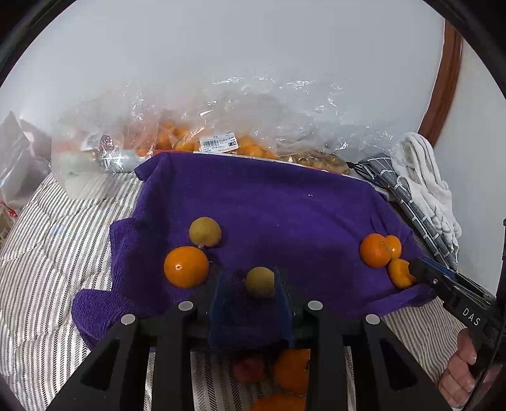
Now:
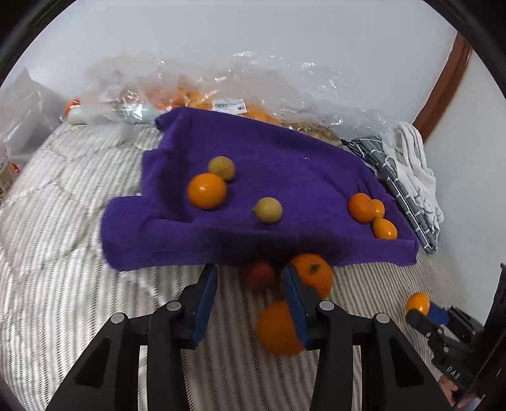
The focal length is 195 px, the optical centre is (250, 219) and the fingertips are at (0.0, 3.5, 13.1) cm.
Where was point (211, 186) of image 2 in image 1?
[190, 263]
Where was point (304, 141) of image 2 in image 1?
[306, 175]
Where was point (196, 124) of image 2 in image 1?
[177, 174]
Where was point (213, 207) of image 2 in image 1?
[196, 285]
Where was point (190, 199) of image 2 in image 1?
[167, 278]
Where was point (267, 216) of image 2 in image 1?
[259, 289]
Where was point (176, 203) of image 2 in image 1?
[152, 285]
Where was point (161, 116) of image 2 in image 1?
[140, 166]
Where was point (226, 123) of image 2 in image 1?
[213, 167]
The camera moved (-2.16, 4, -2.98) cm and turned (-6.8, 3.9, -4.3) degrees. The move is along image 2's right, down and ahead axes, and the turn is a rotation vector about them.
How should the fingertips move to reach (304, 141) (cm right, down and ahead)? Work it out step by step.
Match in image 1: (306, 175)
Lens distortion: too large to triangulate
Estimated depth: about 29.2 cm
Right of the camera: about 8.9 cm
Down from the camera: about -12.7 cm
Offset = (right, down, depth) - fingertips = (8.9, -12.7, 29.2) - (0.0, 3.5, 13.1) = (8.9, -16.2, 16.1) cm
If I closed now, would that point be between the fingertips? no
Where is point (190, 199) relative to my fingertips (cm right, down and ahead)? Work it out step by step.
Match in image 1: (167, 278)
Lens distortion: too large to triangulate
Estimated depth: about 15.6 cm
Right of the camera: about -5.0 cm
Down from the camera: about -1.6 cm
Offset = (right, down, depth) - fingertips = (-5.0, -1.6, 15.6) - (0.0, 3.5, 13.1) = (-5.0, -5.1, 2.5) cm
If I closed now, would that point be between the fingertips? no
